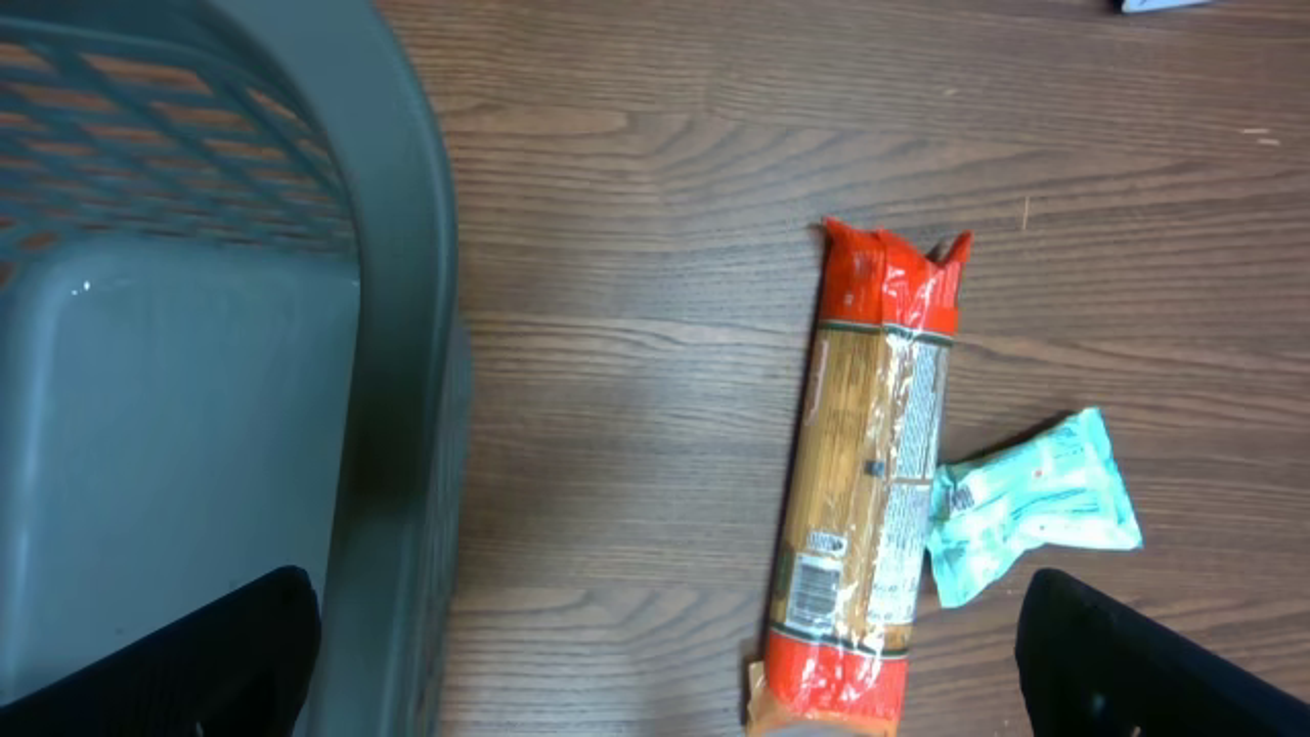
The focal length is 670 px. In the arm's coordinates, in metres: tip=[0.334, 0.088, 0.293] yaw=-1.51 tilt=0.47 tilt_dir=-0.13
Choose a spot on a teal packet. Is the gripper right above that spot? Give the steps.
Teal packet: at (1038, 494)
Going straight down, the gripper lands at: (607, 428)
Error right in the image ≈ 0.252 m
Error up in the image ≈ -0.035 m
Image right, in the arm's axes = (cos(yaw), sin(yaw)) = (cos(-1.51), sin(-1.51)) = (0.061, -0.998)
Image up, in the arm's axes = (-sin(yaw), cos(yaw)) = (0.998, 0.061)
Move = error right · image right + error up · image up = 0.252 · (0.061, -0.998) + (-0.035) · (0.998, 0.061) = (-0.020, -0.254) m
Goal = tip + move = (0.334, 0.088) + (-0.020, -0.254) = (0.314, -0.166) m
Distance to move = √((-0.020)² + (-0.254)²) = 0.255 m
Lined up (within 0.02 m)? 0.255 ≥ 0.02, so no
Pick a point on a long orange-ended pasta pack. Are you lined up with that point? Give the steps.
Long orange-ended pasta pack: at (830, 674)
Going straight down, the gripper lands at: (607, 428)
Error right in the image ≈ 0.127 m
Error up in the image ≈ -0.137 m
Image right, in the arm's axes = (cos(yaw), sin(yaw)) = (cos(-1.51), sin(-1.51)) = (0.061, -0.998)
Image up, in the arm's axes = (-sin(yaw), cos(yaw)) = (0.998, 0.061)
Move = error right · image right + error up · image up = 0.127 · (0.061, -0.998) + (-0.137) · (0.998, 0.061) = (-0.129, -0.135) m
Goal = tip + move = (0.334, 0.088) + (-0.129, -0.135) = (0.205, -0.047) m
Distance to move = √((-0.129)² + (-0.135)²) = 0.187 m
Lined up (within 0.02 m)? 0.187 ≥ 0.02, so no
